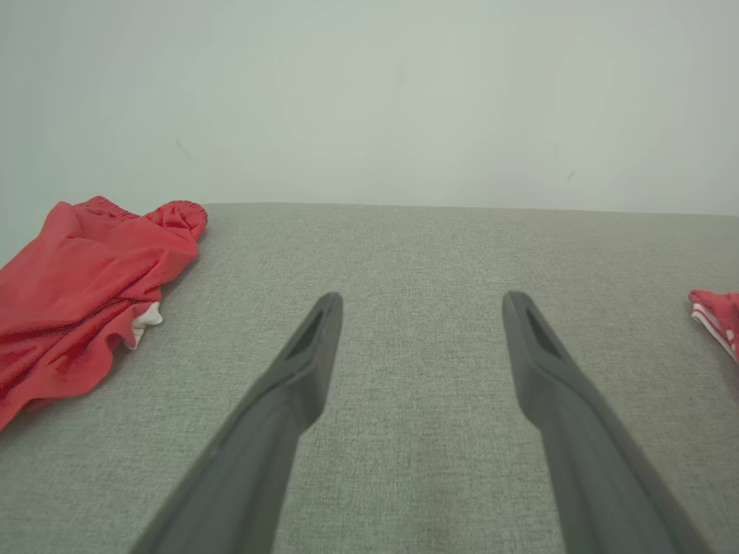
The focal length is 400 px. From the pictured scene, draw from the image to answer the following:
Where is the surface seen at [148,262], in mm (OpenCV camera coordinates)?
(-159, -10, 303)

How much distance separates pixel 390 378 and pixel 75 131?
64.7 cm

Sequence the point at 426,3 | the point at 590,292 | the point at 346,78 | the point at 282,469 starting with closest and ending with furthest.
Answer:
the point at 282,469 < the point at 590,292 < the point at 426,3 < the point at 346,78

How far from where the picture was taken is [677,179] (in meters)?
0.568

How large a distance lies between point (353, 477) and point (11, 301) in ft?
0.889

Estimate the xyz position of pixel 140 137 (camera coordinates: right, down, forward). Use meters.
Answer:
(-0.330, -0.203, 0.614)

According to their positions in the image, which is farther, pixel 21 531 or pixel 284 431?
pixel 21 531

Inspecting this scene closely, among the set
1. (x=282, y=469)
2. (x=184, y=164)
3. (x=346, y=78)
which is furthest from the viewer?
(x=184, y=164)

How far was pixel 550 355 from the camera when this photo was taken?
7.8 centimetres

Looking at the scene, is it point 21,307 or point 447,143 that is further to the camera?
point 447,143

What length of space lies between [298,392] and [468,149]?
22.37 inches

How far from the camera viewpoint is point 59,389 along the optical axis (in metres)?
0.222

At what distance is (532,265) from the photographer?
1.035ft

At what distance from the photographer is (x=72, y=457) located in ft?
0.663

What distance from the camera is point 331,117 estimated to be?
1.897 feet

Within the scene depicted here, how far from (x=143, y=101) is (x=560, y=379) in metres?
0.680

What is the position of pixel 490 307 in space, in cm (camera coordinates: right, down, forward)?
(8.5, 2.1, 26.9)

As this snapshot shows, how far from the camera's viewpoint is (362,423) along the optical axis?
0.665 feet

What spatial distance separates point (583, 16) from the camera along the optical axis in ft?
1.598

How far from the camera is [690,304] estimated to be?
0.263 m

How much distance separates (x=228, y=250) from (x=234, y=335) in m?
0.125

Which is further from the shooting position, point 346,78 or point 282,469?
point 346,78

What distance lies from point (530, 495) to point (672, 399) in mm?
107
